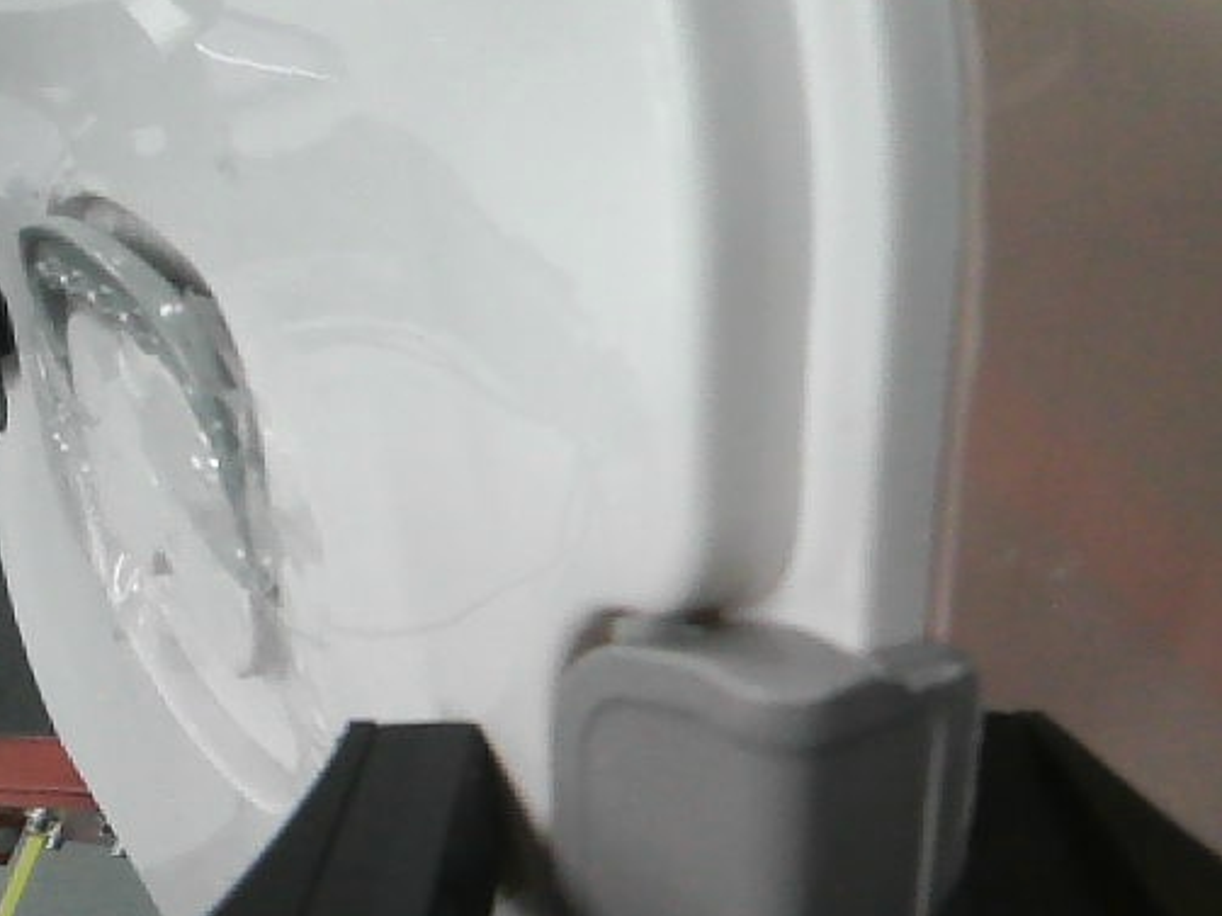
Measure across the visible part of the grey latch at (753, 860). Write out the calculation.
True size: about 3.3 cm
Edges: (549, 836), (952, 885)
Apparent size = sqrt((952 - 549)^2 + (885 - 836)^2) = 406 px
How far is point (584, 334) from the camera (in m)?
0.093
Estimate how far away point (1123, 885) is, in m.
0.083
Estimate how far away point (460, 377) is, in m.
0.110
